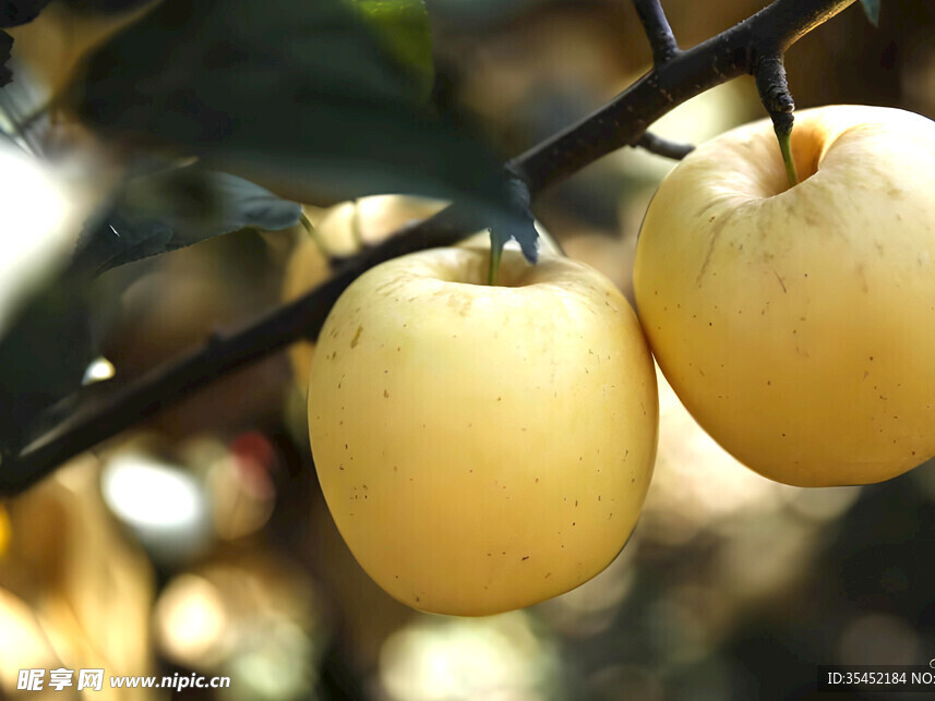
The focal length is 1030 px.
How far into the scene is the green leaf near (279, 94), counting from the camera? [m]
roughly 0.183 meters
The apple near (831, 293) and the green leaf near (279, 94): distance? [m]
roughly 0.109 meters
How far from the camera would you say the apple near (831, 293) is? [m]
roughly 0.199 meters
